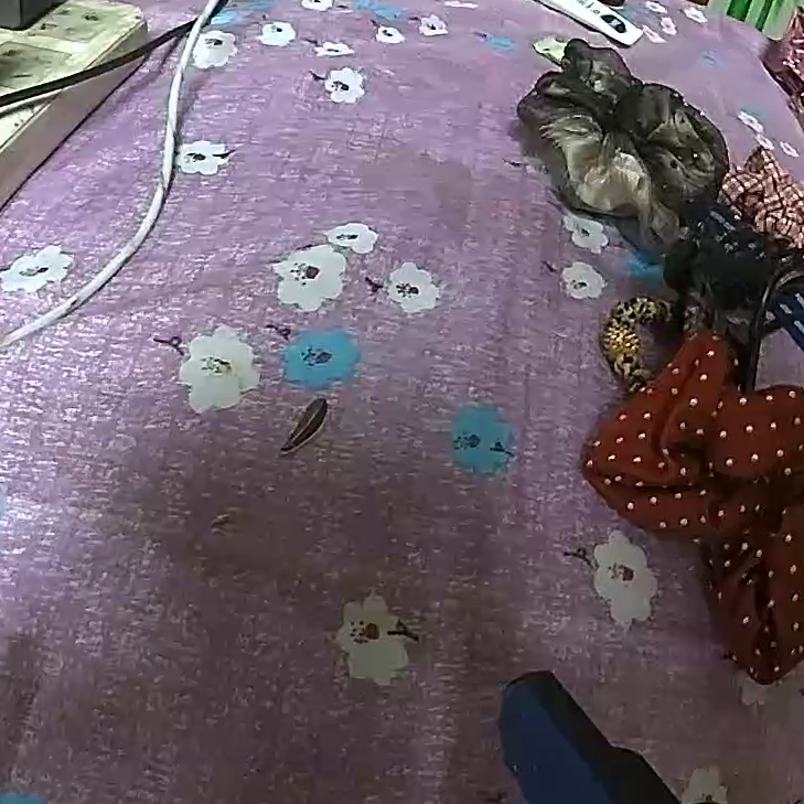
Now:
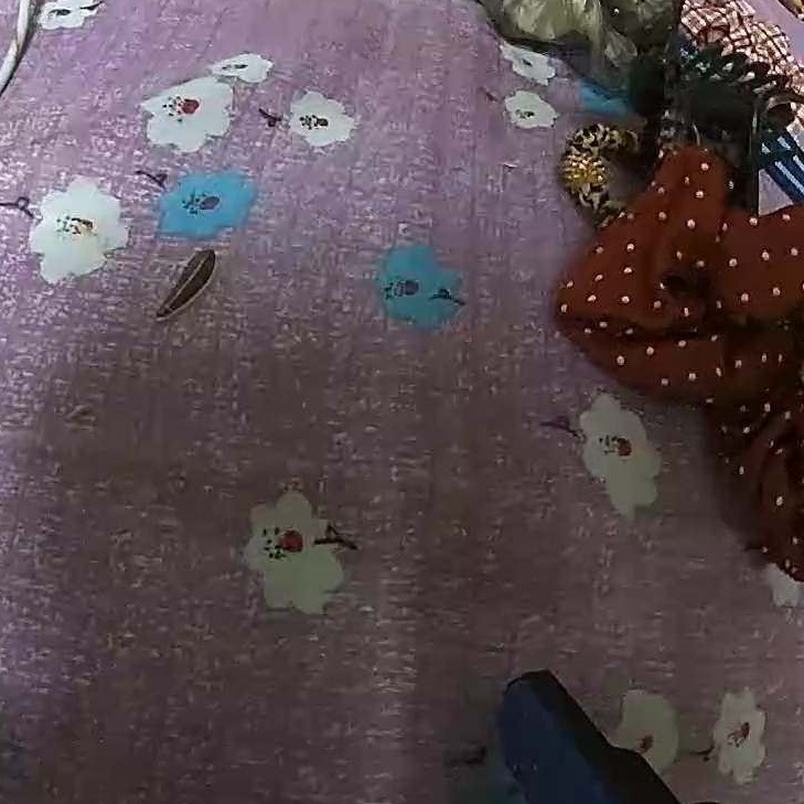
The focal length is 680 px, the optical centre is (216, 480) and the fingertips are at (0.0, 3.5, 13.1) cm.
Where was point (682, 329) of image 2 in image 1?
[680, 484]
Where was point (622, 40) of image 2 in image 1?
[667, 212]
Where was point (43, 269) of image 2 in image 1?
[191, 400]
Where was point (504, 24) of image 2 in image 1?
[569, 196]
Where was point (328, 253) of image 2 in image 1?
[414, 407]
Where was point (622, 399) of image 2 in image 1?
[631, 536]
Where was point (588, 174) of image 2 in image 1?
[623, 346]
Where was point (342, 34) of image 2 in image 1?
[434, 204]
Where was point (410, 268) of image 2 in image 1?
[476, 424]
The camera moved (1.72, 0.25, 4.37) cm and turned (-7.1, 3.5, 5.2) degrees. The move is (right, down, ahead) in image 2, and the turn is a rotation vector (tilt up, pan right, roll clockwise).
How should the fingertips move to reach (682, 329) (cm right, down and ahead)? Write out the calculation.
Match in image 1: (680, 484)
Lens distortion: too large to triangulate
Depth ≈ 11.9 cm
Right of the camera ≈ 10.1 cm
Down from the camera ≈ -3.3 cm
Offset = (right, down, depth) - fingertips = (10.1, -3.3, 11.9) - (0.0, 3.5, 13.1) = (10.1, -6.8, -1.2) cm
Between the fingers? no
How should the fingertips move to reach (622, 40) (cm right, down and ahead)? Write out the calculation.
Match in image 1: (667, 212)
Lens distortion: too large to triangulate
Depth ≈ 16.7 cm
Right of the camera ≈ 14.1 cm
Down from the camera ≈ -15.3 cm
Offset = (right, down, depth) - fingertips = (14.1, -15.3, 16.7) - (0.0, 3.5, 13.1) = (14.1, -18.8, 3.6) cm
Between the fingers? no
